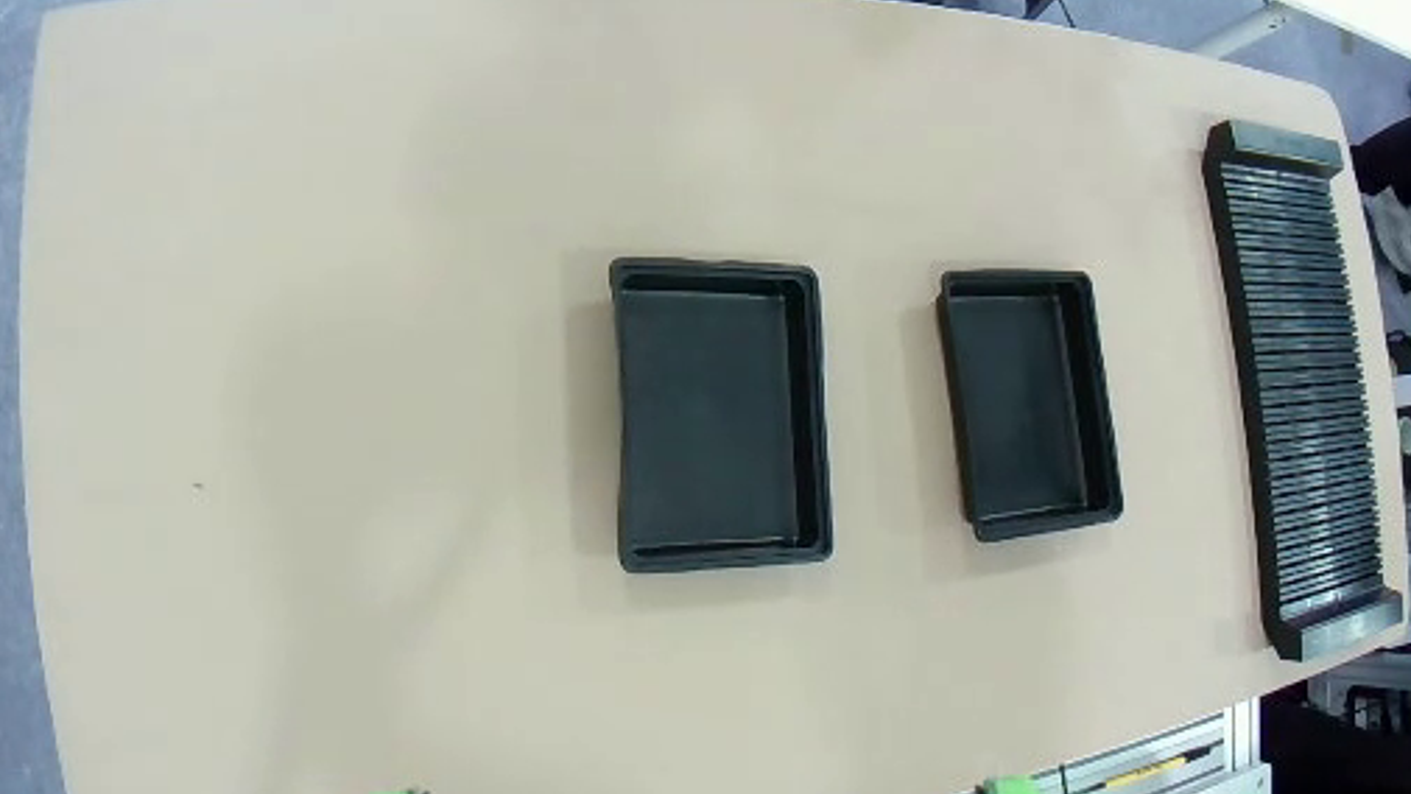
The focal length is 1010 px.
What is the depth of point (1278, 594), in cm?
78.5
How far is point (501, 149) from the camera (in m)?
0.602
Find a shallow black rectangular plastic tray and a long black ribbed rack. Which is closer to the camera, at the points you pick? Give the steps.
Shallow black rectangular plastic tray: pixel (719, 342), depth ≈ 64.5 cm
Long black ribbed rack: pixel (1328, 596), depth ≈ 80.6 cm
Depths: 64.5 < 80.6
Answer: shallow black rectangular plastic tray
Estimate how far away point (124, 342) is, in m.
0.524
